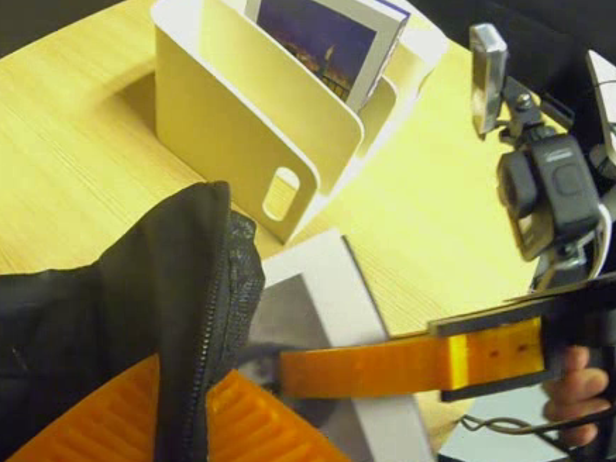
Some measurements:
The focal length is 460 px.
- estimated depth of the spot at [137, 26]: 62.9 cm
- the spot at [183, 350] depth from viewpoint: 12.6 cm
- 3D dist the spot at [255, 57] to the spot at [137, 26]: 32.0 cm
